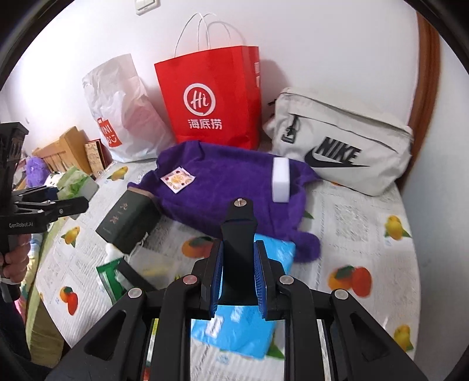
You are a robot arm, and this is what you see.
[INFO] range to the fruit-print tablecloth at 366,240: 26.5cm.
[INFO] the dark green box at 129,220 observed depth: 26.8cm.
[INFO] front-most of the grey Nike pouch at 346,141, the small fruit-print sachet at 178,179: The grey Nike pouch.
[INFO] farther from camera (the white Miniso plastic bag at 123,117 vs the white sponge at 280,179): The white Miniso plastic bag.
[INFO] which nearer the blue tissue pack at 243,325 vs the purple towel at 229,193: The blue tissue pack.
